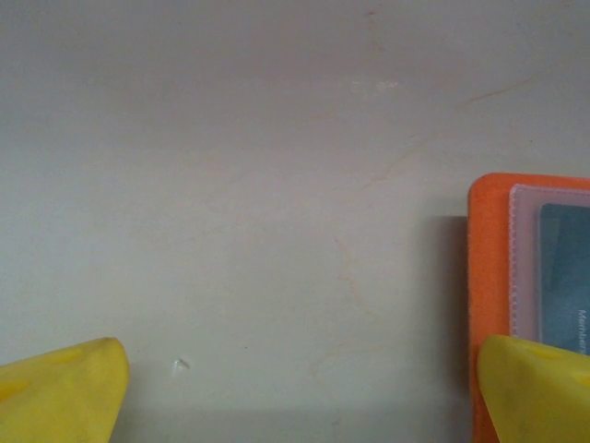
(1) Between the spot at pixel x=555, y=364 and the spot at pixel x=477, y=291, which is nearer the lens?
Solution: the spot at pixel x=555, y=364
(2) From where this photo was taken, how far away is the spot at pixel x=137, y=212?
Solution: 11.2 cm
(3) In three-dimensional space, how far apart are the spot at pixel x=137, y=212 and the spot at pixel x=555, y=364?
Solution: 11.3 cm
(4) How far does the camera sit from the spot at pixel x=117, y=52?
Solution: 11.6 cm
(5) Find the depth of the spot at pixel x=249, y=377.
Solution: 10.9 cm
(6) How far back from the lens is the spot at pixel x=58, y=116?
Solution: 11.3 cm
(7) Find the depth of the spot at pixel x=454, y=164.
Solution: 11.9 cm
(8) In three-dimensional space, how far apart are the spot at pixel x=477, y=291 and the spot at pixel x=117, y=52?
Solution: 13.2 cm
